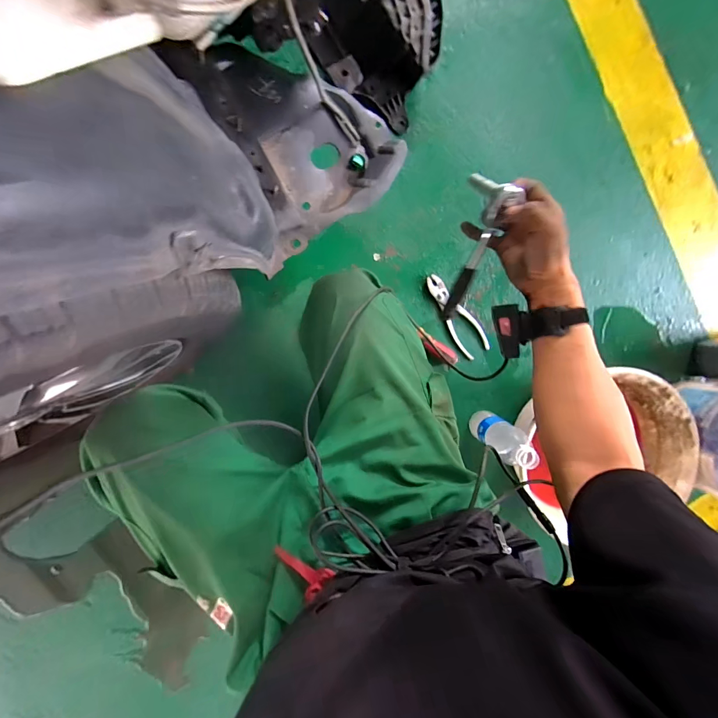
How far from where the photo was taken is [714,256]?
83.5 centimetres

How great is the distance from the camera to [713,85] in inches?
32.13

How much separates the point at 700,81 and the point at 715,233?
0.382 metres

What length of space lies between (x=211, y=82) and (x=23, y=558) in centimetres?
94.6

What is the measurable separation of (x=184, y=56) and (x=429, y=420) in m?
0.581

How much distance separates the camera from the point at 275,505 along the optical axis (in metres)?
0.441

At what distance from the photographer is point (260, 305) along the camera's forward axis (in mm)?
706

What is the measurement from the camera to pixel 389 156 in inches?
21.57

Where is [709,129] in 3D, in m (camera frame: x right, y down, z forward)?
(0.776, -0.508, 0.785)

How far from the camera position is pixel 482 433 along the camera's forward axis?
2.250 feet

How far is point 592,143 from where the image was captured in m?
0.720

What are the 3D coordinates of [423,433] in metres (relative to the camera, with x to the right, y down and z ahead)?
(0.082, 0.095, 0.449)

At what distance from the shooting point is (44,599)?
737 mm

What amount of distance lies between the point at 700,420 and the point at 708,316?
40.3cm

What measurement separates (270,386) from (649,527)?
617 millimetres

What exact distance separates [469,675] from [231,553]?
293 millimetres

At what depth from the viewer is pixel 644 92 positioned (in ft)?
2.368

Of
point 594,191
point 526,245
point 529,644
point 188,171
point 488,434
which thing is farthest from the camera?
point 594,191

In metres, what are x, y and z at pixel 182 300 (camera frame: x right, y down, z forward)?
(-0.169, -0.056, 0.340)

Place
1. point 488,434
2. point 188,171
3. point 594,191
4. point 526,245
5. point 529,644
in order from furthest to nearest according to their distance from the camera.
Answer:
point 594,191 > point 488,434 > point 526,245 > point 188,171 > point 529,644

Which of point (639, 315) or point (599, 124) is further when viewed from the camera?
point (639, 315)

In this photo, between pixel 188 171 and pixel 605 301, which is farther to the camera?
pixel 605 301

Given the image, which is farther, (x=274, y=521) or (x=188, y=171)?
(x=274, y=521)
